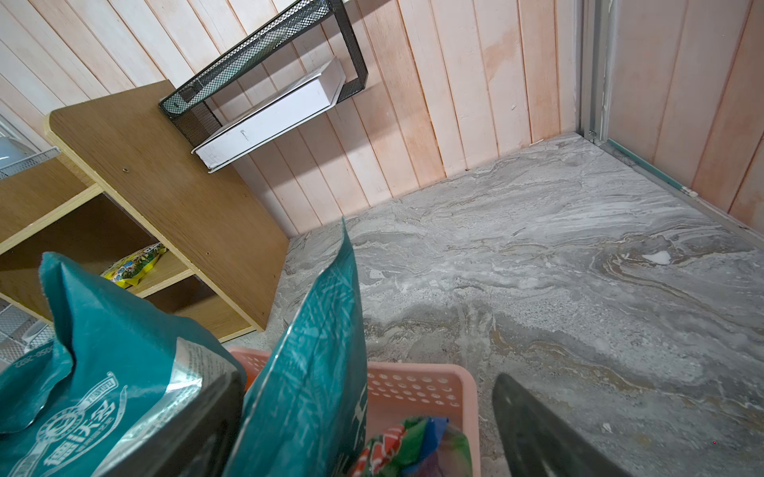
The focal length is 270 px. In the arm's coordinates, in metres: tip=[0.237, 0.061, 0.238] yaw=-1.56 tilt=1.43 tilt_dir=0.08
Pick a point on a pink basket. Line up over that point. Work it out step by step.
Pink basket: at (410, 390)
Where the gripper would land: (431, 457)
Error right in the image ≈ -0.043 m
Error up in the image ≈ 0.090 m
Image right, in the arm's axes = (cos(yaw), sin(yaw)) = (cos(-1.56), sin(-1.56)) = (0.011, -1.000)
Image up, in the arm's axes = (-sin(yaw), cos(yaw)) = (1.000, 0.011)
Move = error right × image right + error up × image up = -0.043 × (0.011, -1.000) + 0.090 × (1.000, 0.011) = (0.090, 0.044) m
New position = tip + move = (0.237, 0.061) + (0.090, 0.044) = (0.327, 0.105) m
Distance to move = √(0.090² + 0.044²) = 0.100 m
Already lined up (within 0.02 m)? 0.100 ≥ 0.02, so no
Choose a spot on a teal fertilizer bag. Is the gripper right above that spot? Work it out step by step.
Teal fertilizer bag: at (107, 381)
Where the gripper would land: (431, 457)
Error right in the image ≈ -0.179 m
Error up in the image ≈ 0.038 m
Image right, in the arm's axes = (cos(yaw), sin(yaw)) = (cos(-1.56), sin(-1.56)) = (0.011, -1.000)
Image up, in the arm's axes = (-sin(yaw), cos(yaw)) = (1.000, 0.011)
Move = error right × image right + error up × image up = -0.179 × (0.011, -1.000) + 0.038 × (1.000, 0.011) = (0.036, 0.179) m
New position = tip + move = (0.237, 0.061) + (0.036, 0.179) = (0.273, 0.240) m
Distance to move = √(0.036² + 0.179²) = 0.183 m
Lined up (within 0.02 m)? 0.183 ≥ 0.02, so no
